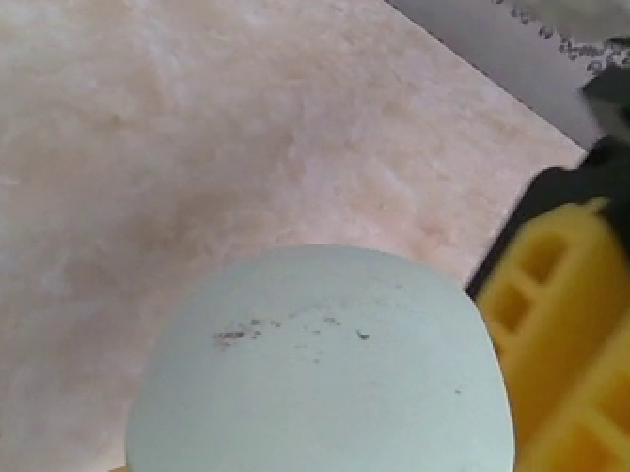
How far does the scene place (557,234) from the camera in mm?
140

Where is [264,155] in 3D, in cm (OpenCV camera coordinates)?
(-3.2, -5.1, 46.8)

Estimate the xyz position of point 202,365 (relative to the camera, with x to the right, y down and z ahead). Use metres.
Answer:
(-0.012, 0.014, 0.081)

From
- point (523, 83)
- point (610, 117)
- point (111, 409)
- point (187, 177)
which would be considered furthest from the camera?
point (523, 83)

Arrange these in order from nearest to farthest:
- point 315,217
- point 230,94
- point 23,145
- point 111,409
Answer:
point 111,409 < point 23,145 < point 315,217 < point 230,94

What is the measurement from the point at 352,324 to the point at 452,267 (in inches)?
15.90

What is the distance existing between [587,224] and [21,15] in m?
0.412

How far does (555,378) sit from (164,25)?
440 millimetres

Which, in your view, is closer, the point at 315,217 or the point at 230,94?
the point at 315,217

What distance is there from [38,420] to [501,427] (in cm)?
25.4

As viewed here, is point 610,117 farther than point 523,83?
No

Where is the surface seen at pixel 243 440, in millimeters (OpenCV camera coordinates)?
(-7, 20, 72)

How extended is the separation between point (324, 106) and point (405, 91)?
104 millimetres

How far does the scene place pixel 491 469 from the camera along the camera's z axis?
0.234ft

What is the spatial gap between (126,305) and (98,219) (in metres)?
0.053

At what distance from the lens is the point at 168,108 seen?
1.500ft

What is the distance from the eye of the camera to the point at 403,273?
0.308ft

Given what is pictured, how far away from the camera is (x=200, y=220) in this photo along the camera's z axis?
404 millimetres

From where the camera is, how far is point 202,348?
0.274 feet

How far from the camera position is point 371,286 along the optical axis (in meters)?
0.092

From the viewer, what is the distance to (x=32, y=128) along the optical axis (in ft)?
1.288

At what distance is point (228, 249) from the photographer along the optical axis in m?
0.399

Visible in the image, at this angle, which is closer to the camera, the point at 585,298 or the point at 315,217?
the point at 585,298
